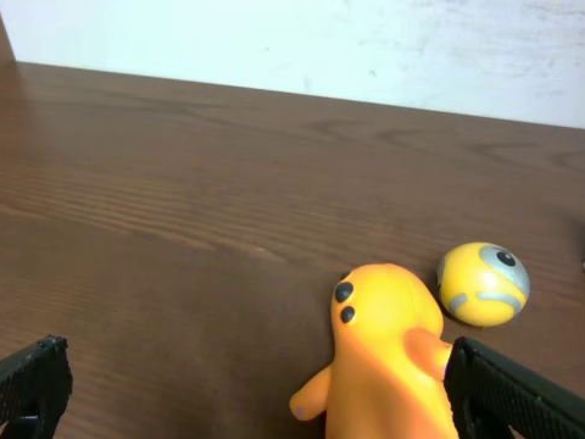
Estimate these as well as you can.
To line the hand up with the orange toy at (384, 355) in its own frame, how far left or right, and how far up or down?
Right: 0.066 m and down: 0.074 m
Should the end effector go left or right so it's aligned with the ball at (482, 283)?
Right
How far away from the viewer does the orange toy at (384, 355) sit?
0.196 m
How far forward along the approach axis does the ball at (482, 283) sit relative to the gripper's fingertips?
0.139 m
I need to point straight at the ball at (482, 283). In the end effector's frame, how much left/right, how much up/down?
Right: 0.148 m and down: 0.076 m
